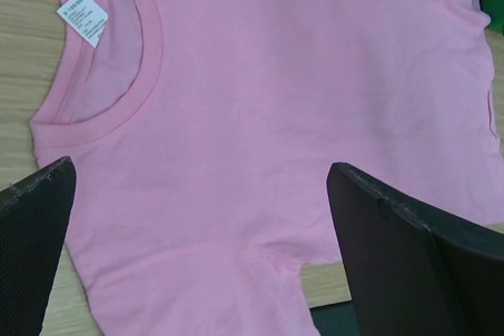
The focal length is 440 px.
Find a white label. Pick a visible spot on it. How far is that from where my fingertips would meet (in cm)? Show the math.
Where the fingertips would meet: pixel (204, 168), depth: about 14.9 cm
White label: pixel (81, 12), depth: about 36.2 cm
Forward = object depth - fingertip depth = 36.2 - 14.9 = 21.3 cm
Right of the fingertips: about -10.7 cm
Down from the fingertips: about -10.3 cm
Straight-line distance = sqrt(forward^2 + right^2 + down^2) = sqrt(21.3^2 + (-10.7)^2 + (-10.3)^2) = 26.0 cm
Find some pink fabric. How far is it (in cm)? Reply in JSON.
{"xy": [294, 31], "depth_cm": 47.5}
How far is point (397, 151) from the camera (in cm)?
53.2
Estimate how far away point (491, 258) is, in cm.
6.6
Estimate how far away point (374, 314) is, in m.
0.11
